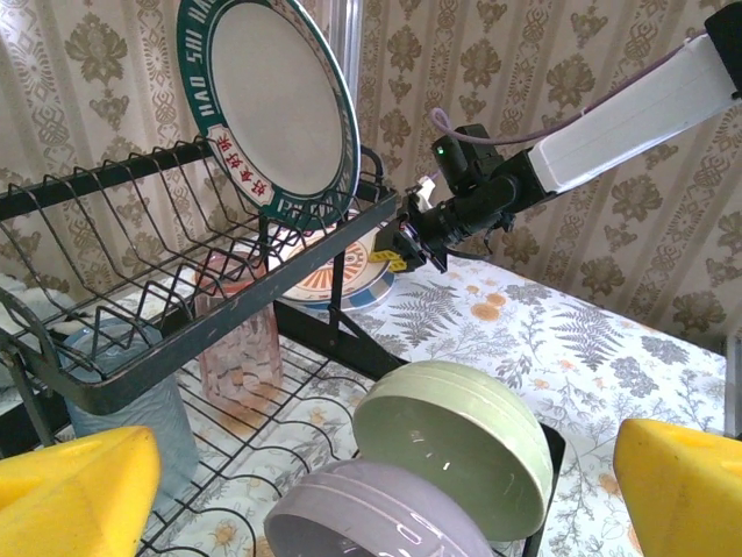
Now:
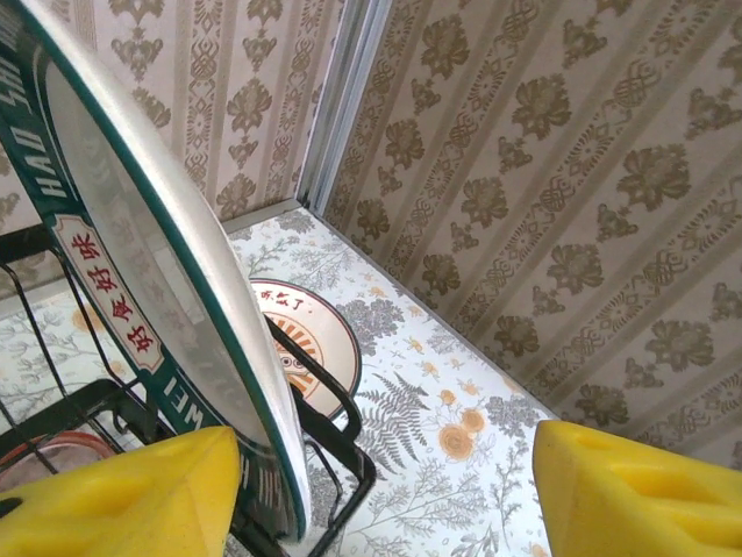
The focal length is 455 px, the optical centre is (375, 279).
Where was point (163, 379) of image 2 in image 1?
[275, 204]
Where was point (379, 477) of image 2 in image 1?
[430, 335]
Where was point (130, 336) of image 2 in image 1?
[253, 189]
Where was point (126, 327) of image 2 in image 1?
[250, 185]
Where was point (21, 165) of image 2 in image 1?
[192, 100]
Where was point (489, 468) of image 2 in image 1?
[515, 323]
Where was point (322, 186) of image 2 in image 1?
hidden
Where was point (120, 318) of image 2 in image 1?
[246, 181]
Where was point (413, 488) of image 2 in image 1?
[457, 339]
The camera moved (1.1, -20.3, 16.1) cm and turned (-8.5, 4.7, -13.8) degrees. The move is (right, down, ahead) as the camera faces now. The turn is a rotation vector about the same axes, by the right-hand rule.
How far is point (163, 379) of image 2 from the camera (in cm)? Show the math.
Match in image 1: (275, 204)
Lens distortion: small
Without the rotation = (275, 204) rotated by (8.5, -4.7, 13.8) degrees = (261, 103)
Disparity in y = 103 - 379 = -276 px
Pixels from centre = 103 - 279 = -176 px
Depth = (focal length * move down - pixels from centre * move ahead) / disparity = (455 * (-20.3) - (-176) * 16.1) / (-276) = (-9236.5 - (-2833.6)) / (-276) = -6402.9 / (-276) = 23.2 cm
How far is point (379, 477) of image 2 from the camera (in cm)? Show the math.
Match in image 1: (430, 335)
Lens distortion: small
Without the rotation = (430, 335) rotated by (8.5, -4.7, 13.8) degrees = (386, 275)
Disparity in y = 275 - 477 = -202 px
Pixels from centre = 275 - 279 = -4 px
Depth = (focal length * move down - pixels from centre * move ahead) / disparity = (455 * (-20.3) - (-4) * 16.1) / (-202) = (-9236.5 - (-64.4)) / (-202) = -9172.1 / (-202) = 45.4 cm
